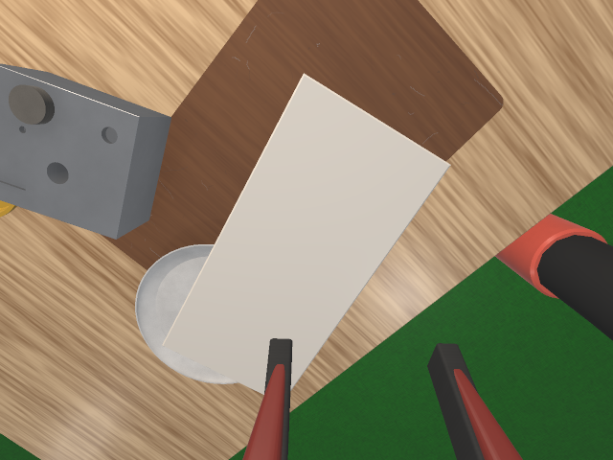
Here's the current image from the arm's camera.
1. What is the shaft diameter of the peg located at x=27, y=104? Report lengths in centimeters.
3
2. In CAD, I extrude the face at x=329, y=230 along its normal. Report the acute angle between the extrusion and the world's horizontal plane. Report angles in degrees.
90
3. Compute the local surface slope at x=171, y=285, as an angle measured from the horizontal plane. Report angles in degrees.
0
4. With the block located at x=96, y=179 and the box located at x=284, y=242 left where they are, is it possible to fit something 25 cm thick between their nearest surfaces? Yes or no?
no
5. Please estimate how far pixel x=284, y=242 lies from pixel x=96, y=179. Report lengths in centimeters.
26
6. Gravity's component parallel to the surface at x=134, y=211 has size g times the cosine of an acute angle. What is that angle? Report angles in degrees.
0
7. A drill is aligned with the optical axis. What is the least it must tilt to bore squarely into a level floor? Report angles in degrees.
18
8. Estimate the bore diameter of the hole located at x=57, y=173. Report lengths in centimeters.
2
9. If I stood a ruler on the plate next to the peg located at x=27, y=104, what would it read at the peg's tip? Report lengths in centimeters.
1
